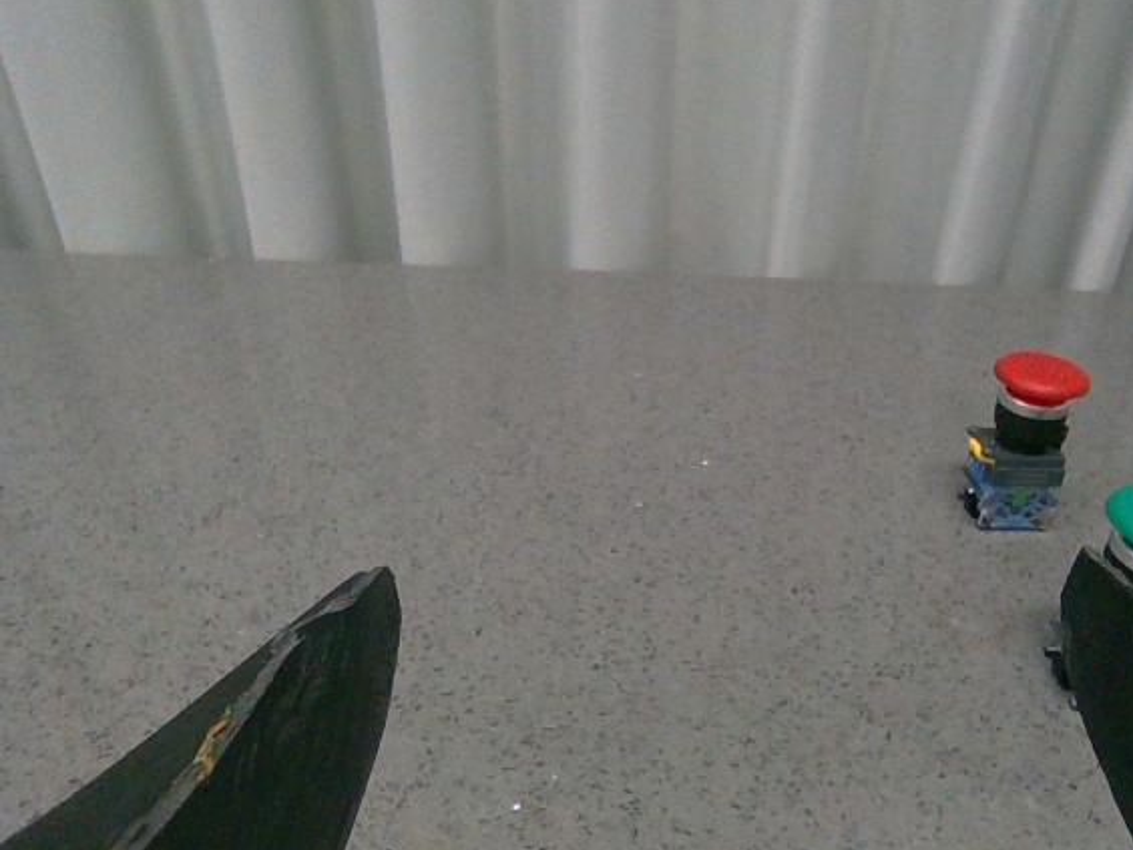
width of the red-capped button at column 1047, row 380: 37 millimetres
the red-capped button at column 1047, row 380 camera range: 335 millimetres
